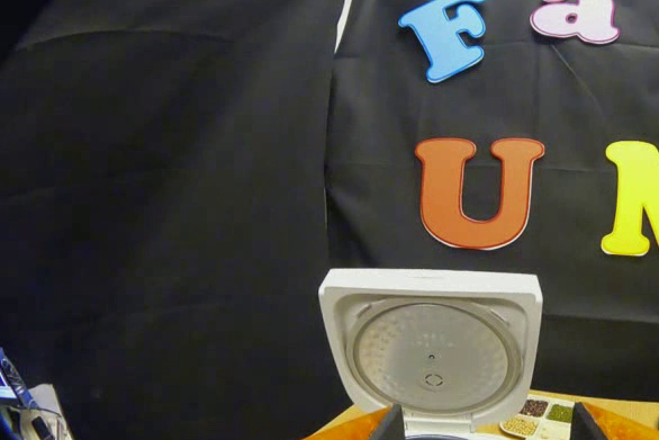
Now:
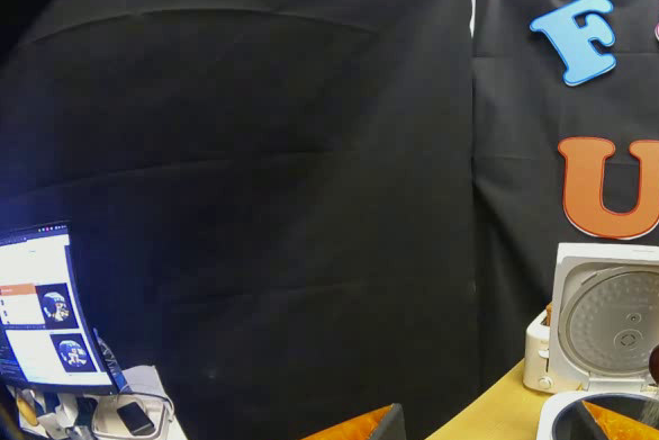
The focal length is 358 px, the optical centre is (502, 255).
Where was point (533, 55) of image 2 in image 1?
[399, 52]
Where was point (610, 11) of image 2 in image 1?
[484, 0]
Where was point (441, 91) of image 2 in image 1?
[296, 97]
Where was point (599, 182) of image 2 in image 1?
[459, 187]
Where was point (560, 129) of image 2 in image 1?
[419, 131]
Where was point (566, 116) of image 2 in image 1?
[426, 116]
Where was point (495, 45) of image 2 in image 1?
[362, 44]
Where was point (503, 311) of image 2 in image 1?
hidden
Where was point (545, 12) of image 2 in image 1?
[417, 6]
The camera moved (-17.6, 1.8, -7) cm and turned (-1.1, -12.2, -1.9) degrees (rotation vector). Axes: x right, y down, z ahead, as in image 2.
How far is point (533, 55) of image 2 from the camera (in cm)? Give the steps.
Match in image 1: (399, 52)
Lens distortion: too large to triangulate
Depth by eye ≈ 90.3 cm
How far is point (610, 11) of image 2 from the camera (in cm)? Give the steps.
Match in image 1: (484, 0)
Lens distortion: too large to triangulate
Depth by eye ≈ 77.6 cm
